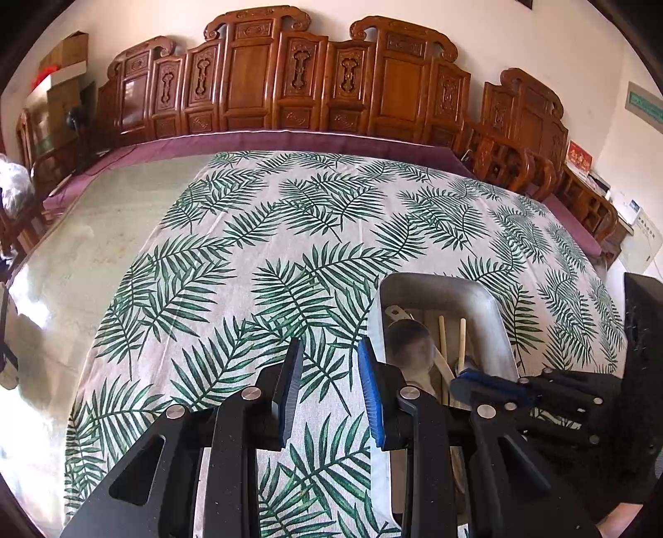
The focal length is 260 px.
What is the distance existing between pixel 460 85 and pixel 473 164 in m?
0.452

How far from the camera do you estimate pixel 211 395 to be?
0.183 metres

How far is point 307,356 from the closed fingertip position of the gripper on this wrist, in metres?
0.096

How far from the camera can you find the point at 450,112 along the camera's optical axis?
3.089 feet

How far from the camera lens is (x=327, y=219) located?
1.167 feet

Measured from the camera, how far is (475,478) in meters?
0.048

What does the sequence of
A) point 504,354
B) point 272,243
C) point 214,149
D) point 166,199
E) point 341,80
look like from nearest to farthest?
point 504,354
point 272,243
point 166,199
point 214,149
point 341,80

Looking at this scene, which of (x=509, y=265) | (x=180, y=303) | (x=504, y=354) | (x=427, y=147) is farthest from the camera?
(x=427, y=147)

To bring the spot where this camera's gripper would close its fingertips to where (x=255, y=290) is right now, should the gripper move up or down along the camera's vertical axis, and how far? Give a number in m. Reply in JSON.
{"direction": "up", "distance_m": 0.025}

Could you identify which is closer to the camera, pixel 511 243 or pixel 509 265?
pixel 509 265

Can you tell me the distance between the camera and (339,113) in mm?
976

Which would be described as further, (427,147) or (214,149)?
(427,147)

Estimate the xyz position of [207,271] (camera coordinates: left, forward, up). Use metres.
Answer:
(0.143, 0.272, 0.012)

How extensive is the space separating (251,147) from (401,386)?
0.970 meters

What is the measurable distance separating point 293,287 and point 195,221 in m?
0.198

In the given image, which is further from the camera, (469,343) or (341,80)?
(341,80)

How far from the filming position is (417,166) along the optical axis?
0.533 metres

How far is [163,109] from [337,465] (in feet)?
5.069

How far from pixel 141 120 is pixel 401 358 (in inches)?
63.45

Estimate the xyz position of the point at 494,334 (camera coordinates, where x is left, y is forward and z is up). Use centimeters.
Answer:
(-15.5, 20.2, -5.0)

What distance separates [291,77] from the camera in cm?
86.9

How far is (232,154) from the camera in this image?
498mm

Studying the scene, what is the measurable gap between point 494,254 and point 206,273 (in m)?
0.417

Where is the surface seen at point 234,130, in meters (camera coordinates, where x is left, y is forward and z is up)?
(0.462, 0.999, 0.723)

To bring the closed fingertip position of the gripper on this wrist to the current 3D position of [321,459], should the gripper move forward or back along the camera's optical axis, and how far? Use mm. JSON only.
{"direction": "forward", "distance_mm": 30}

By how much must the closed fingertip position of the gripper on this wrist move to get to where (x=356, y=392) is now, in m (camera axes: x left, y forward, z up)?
(-0.021, 0.071, -0.059)

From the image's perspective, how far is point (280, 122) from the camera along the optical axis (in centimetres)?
99.6
